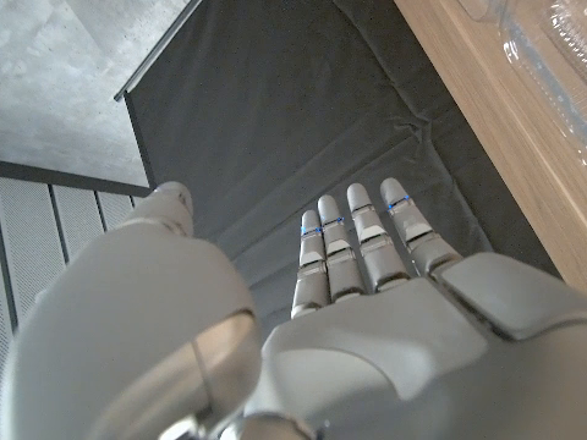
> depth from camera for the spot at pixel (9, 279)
I'd say 109.8 centimetres.
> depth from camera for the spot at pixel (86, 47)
I'd say 100.8 centimetres.
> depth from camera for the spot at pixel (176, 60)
I'd say 94.6 centimetres.
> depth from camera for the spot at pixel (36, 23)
I'd say 90.2 centimetres.
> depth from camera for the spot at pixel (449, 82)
I'd say 51.1 centimetres.
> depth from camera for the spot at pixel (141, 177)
I'd say 176.4 centimetres.
